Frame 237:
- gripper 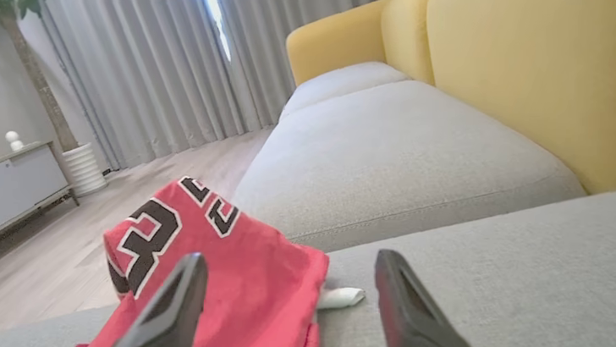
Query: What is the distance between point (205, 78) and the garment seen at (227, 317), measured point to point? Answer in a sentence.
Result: From point (205, 78) to the garment seen at (227, 317) it is 361 centimetres.
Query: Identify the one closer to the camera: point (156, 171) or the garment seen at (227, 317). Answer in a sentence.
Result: Of point (156, 171) and the garment seen at (227, 317), the lower depth value goes to the garment seen at (227, 317).
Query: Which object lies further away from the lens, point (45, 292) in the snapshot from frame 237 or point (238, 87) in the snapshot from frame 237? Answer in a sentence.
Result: Checking point (45, 292) in the snapshot from frame 237 against point (238, 87) in the snapshot from frame 237, the farther from the camera turns out to be point (238, 87) in the snapshot from frame 237.
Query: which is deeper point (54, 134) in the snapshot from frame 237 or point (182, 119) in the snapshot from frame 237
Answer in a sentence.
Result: Of point (54, 134) in the snapshot from frame 237 and point (182, 119) in the snapshot from frame 237, the one with the larger depth is point (182, 119) in the snapshot from frame 237.
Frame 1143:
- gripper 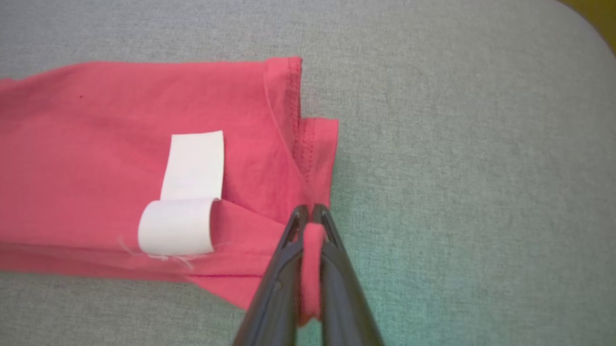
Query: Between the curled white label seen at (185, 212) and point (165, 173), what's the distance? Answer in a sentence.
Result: In the real scene, the curled white label seen at (185, 212) and point (165, 173) are separated by 3 centimetres, point to point.
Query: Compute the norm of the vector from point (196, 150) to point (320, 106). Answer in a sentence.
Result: The segment joining point (196, 150) and point (320, 106) has a length of 8 centimetres.
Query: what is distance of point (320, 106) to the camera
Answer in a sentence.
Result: From the viewpoint of this photo, point (320, 106) is 16 centimetres away.
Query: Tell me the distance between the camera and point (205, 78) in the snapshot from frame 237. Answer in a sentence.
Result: Measured from the camera, point (205, 78) in the snapshot from frame 237 is 367 centimetres away.
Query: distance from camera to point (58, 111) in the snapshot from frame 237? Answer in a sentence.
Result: From the lens, point (58, 111) in the snapshot from frame 237 is about 311 centimetres away.
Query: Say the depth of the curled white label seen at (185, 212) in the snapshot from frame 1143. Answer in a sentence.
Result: The distance between the camera and the curled white label seen at (185, 212) in the snapshot from frame 1143 comes out to 10 centimetres.
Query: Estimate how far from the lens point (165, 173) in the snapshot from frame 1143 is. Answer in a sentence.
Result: From the lens, point (165, 173) in the snapshot from frame 1143 is about 12 centimetres away.
